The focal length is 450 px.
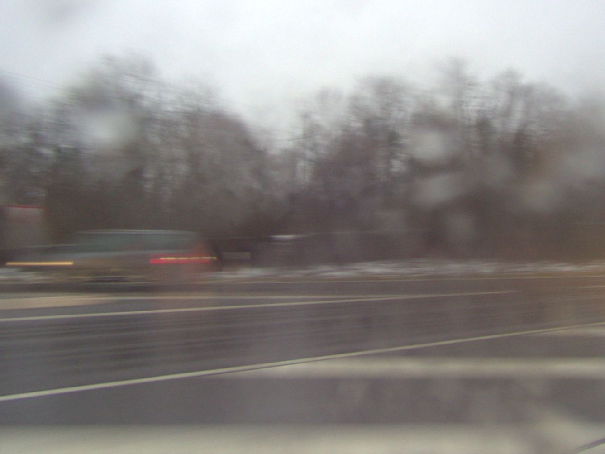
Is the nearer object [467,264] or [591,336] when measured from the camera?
[591,336]

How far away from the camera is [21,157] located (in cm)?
1738

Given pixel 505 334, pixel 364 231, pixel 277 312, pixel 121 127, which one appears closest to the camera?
pixel 505 334

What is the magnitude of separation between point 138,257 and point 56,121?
38.0 ft

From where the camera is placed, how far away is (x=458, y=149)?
23.1m

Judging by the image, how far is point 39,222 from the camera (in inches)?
700

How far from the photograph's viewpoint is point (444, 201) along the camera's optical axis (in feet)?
72.8

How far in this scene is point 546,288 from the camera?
2379cm

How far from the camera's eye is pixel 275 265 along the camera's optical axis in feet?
67.4

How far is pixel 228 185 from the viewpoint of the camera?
20996 millimetres

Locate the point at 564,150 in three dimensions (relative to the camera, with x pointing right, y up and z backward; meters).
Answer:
(15.23, 4.27, -24.85)

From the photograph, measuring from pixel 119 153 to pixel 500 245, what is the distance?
2209 centimetres

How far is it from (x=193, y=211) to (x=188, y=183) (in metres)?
1.29

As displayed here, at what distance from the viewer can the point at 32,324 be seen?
7.66m

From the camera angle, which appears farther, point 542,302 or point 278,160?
point 542,302

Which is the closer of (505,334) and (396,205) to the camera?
(505,334)

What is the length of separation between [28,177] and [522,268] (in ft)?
71.7

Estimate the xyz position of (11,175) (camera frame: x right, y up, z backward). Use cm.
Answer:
(-1062, 180, -1732)

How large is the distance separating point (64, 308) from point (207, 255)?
15.5 ft

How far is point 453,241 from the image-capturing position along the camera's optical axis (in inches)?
917

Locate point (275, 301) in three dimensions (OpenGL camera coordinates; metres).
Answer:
(-0.60, -1.62, -10.11)

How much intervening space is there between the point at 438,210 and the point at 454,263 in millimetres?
2919

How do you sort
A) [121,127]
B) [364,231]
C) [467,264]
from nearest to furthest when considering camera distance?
1. [467,264]
2. [364,231]
3. [121,127]
